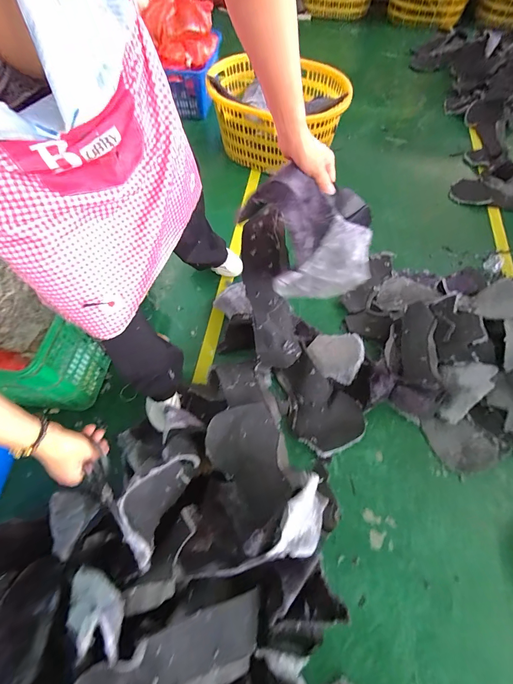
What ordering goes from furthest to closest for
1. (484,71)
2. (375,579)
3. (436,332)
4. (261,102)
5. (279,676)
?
1. (484,71)
2. (261,102)
3. (436,332)
4. (375,579)
5. (279,676)

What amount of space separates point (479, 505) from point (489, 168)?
1.386m

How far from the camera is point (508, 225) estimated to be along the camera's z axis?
1.290 meters

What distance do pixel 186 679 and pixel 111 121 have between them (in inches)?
36.88

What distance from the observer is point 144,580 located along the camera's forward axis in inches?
24.97

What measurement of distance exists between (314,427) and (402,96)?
77.88 inches

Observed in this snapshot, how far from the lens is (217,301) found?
1.118 meters

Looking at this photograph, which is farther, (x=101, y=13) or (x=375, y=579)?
(x=375, y=579)

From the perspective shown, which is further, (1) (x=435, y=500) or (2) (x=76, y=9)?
(1) (x=435, y=500)

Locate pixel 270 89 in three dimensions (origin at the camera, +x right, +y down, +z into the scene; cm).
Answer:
(1.9, -33.7, 41.4)

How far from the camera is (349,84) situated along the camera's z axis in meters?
1.200

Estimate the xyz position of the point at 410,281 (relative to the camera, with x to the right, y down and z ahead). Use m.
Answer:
(0.575, -0.225, 1.158)

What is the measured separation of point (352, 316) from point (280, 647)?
0.896 meters

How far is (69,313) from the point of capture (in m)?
0.535

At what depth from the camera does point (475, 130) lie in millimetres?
1479

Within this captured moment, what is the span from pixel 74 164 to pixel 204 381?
26.17 inches

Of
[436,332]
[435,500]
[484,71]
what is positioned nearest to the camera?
[435,500]

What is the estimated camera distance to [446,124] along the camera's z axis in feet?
5.086

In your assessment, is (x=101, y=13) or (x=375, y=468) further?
(x=375, y=468)

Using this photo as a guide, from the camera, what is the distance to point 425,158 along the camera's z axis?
4.943 ft

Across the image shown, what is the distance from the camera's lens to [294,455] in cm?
89.7

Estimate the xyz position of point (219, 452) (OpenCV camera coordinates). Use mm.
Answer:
(-93, 274, 771)

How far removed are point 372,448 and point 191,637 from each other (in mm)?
612
